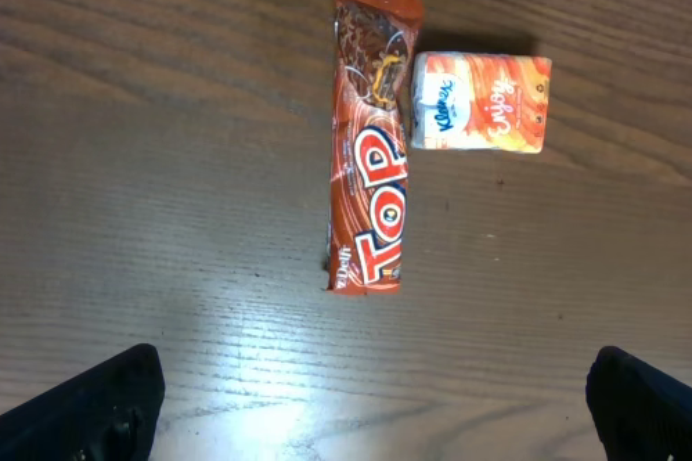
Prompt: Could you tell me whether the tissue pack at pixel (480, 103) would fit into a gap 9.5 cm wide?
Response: yep

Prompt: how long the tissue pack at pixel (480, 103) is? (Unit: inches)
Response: roughly 2.9 in

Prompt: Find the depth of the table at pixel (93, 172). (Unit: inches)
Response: roughly 9.5 in

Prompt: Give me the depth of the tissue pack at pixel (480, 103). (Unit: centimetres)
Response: roughly 24.1 cm

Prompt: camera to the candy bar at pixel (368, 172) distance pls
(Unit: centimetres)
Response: roughly 24.9 cm

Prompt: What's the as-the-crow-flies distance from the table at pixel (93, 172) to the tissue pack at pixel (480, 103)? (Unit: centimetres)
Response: roughly 21.2 cm

